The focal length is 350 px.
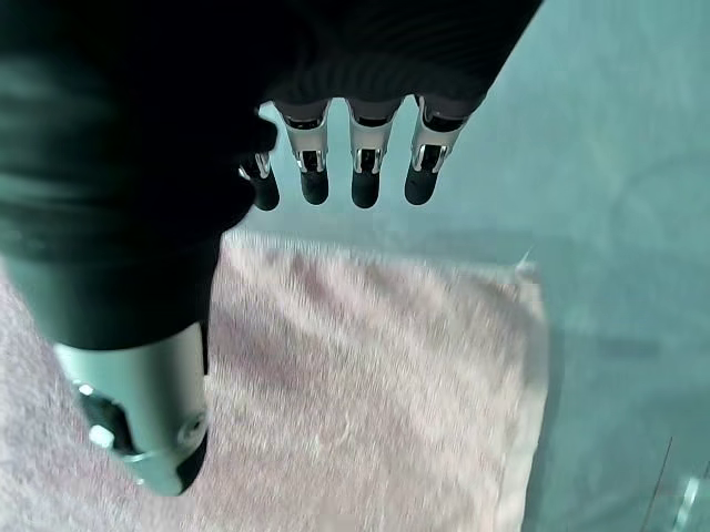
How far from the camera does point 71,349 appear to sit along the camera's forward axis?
0.056 metres

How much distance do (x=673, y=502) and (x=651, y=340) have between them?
0.200 meters

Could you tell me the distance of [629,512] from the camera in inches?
14.89

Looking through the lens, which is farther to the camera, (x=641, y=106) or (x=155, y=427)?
(x=641, y=106)

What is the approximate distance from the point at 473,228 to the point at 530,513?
30.4cm

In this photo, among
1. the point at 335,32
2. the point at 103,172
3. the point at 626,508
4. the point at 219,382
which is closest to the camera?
the point at 103,172

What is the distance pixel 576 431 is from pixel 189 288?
42.6 centimetres

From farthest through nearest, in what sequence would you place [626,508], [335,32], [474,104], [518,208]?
1. [626,508]
2. [518,208]
3. [474,104]
4. [335,32]

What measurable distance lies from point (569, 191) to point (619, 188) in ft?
0.163

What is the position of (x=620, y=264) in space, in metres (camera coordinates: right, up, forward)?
(0.270, 0.017, 0.335)

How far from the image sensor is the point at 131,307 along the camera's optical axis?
2.11 inches

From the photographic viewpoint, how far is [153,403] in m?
0.064

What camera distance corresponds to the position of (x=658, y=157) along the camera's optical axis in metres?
0.323

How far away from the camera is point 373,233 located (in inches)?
11.95

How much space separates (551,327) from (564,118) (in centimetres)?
19.0

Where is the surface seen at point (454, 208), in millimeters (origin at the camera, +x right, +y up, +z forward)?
(103, 65, 311)

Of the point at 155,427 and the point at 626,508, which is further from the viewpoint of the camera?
the point at 626,508

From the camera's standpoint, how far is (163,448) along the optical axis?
0.071 meters

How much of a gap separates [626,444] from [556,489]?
3.43 inches

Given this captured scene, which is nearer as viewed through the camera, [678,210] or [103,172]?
[103,172]

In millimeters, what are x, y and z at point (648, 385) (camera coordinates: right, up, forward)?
(318, -105, 358)

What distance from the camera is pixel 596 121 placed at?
12.30 inches

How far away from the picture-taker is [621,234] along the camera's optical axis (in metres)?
0.331
